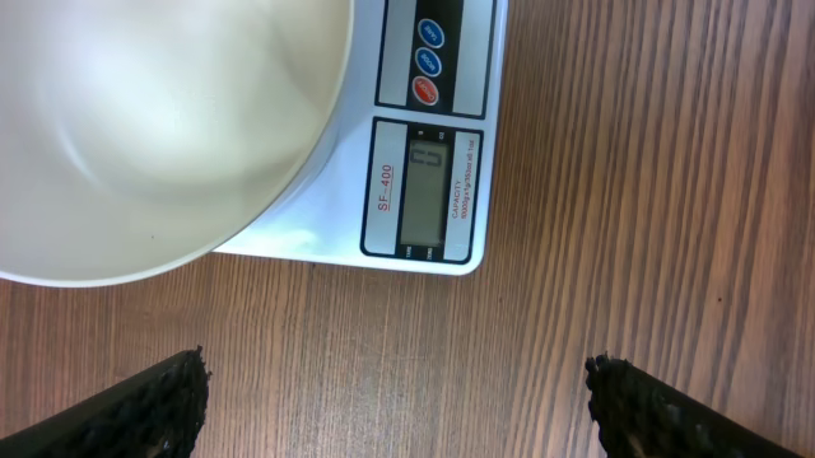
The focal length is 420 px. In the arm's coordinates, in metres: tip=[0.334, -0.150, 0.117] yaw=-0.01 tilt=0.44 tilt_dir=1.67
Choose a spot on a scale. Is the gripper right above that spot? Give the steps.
Scale: at (389, 210)
Where the gripper would land: (418, 289)
Error right in the picture ≈ -0.014 m
Error up in the picture ≈ 0.042 m
Picture right, in the arm's axes = (cos(yaw), sin(yaw)) = (cos(-0.01), sin(-0.01)) = (1.000, -0.010)
Picture up, in the arm's axes = (-sin(yaw), cos(yaw)) = (0.010, 1.000)
Move = error right × picture right + error up × picture up = -0.014 × (1.000, -0.010) + 0.042 × (0.010, 1.000) = (-0.014, 0.042) m
Goal = tip + move = (0.334, -0.150) + (-0.014, 0.042) = (0.320, -0.108) m
Distance to move = √((-0.014)² + 0.042²) = 0.044 m
Lined up (within 0.02 m)? 0.044 ≥ 0.02, so no
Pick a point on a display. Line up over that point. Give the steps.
Display: at (423, 211)
Where the gripper would land: (418, 289)
Error right in the picture ≈ 0.003 m
Error up in the picture ≈ 0.041 m
Picture right, in the arm's axes = (cos(yaw), sin(yaw)) = (cos(-0.01), sin(-0.01)) = (1.000, -0.010)
Picture up, in the arm's axes = (-sin(yaw), cos(yaw)) = (0.010, 1.000)
Move = error right × picture right + error up × picture up = 0.003 × (1.000, -0.010) + 0.041 × (0.010, 1.000) = (0.003, 0.041) m
Goal = tip + move = (0.334, -0.150) + (0.003, 0.041) = (0.337, -0.109) m
Distance to move = √(0.003² + 0.041²) = 0.041 m
Already lined up (within 0.02 m)? 0.041 ≥ 0.02, so no
